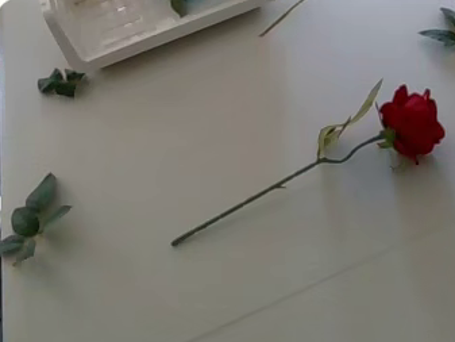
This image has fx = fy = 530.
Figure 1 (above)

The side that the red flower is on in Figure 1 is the right.
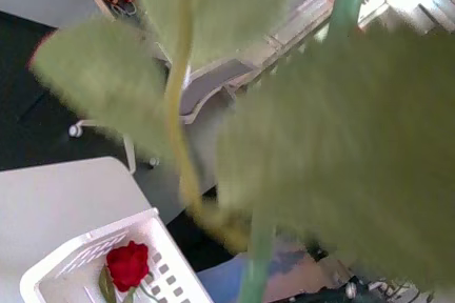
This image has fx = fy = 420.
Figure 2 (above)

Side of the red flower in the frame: left.
